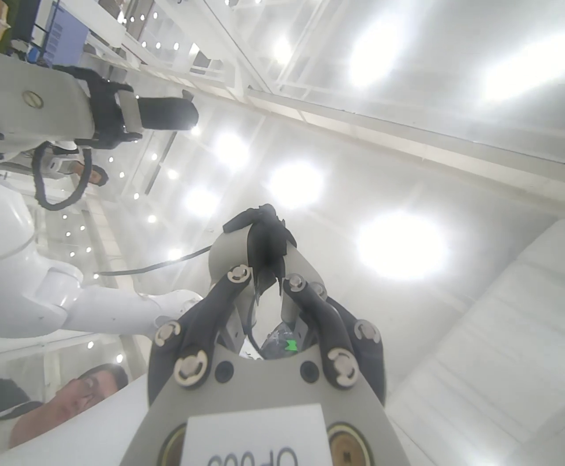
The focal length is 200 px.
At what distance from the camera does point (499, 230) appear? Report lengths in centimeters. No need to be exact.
Roughly 373 cm from the viewpoint.
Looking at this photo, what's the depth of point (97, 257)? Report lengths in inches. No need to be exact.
198 in or so.
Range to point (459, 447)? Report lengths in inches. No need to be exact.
151 in, roughly.
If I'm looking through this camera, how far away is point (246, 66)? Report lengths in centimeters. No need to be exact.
Roughly 508 cm.
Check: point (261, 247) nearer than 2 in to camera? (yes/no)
no
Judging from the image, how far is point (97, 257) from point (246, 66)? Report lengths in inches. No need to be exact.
Around 245 in, point to point.
